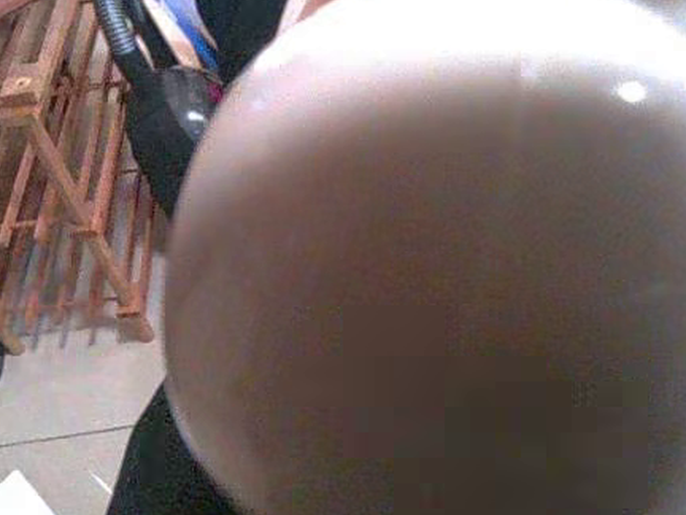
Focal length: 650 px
I'd like the distance from the camera to the black corrugated hose at pixel (121, 24). About 78.1 cm from the camera.
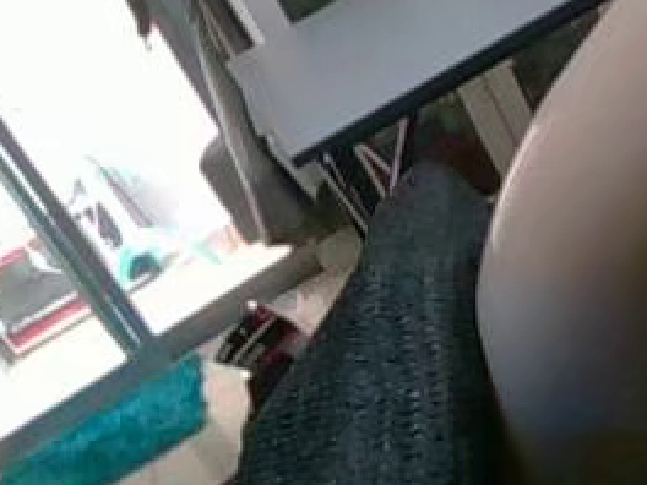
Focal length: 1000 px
I'd like the distance from the camera to the point at (506, 322). About 6.6 cm from the camera.
